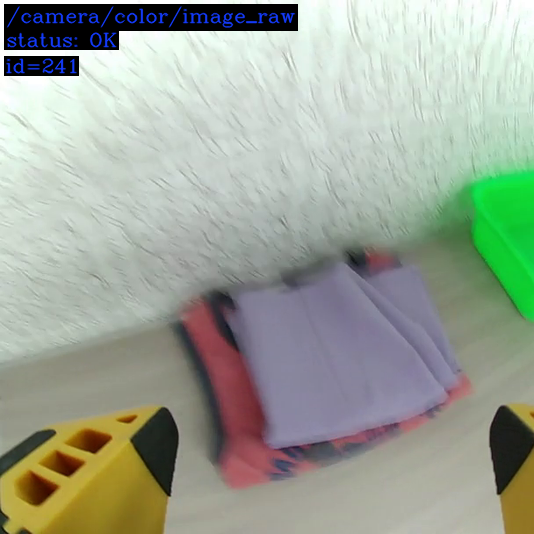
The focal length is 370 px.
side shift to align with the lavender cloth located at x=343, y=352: 0.024 metres right
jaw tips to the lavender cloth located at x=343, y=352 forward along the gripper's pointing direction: 0.251 metres
